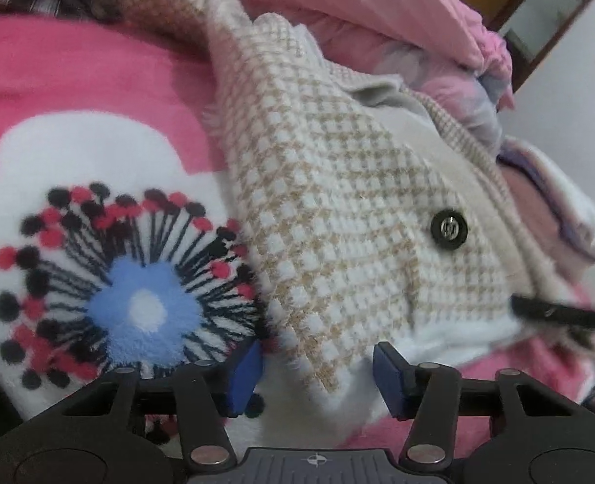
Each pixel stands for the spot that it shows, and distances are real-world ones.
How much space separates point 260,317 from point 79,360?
7.8cm

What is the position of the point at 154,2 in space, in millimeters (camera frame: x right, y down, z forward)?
(-147, -243, 294)

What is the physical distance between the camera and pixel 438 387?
0.084 metres

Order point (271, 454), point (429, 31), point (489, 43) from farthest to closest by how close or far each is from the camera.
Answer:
point (489, 43)
point (429, 31)
point (271, 454)

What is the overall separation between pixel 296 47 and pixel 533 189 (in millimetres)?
550

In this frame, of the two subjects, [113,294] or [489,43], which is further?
[489,43]

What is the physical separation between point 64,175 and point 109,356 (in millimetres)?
81

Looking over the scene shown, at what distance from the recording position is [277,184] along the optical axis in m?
0.181

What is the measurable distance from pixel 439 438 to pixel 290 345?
8.9cm

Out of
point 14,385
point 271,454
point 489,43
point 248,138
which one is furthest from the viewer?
point 489,43

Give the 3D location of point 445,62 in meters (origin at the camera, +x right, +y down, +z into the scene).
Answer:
(0.358, -0.452, 0.784)

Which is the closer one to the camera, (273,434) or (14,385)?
(14,385)

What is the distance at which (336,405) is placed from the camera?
13.7 centimetres

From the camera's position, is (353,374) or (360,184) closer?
(353,374)

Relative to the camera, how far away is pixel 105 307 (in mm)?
125

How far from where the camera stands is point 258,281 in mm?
162

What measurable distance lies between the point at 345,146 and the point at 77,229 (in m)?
0.158

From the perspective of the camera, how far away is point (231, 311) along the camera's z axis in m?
0.149

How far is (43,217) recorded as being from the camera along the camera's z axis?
12.3 centimetres

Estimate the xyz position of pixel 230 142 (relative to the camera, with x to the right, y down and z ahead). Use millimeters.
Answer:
(-40, -59, 213)

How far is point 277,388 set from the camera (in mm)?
151

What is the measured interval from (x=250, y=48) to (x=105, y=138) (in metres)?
0.137

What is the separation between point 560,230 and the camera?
0.551 metres
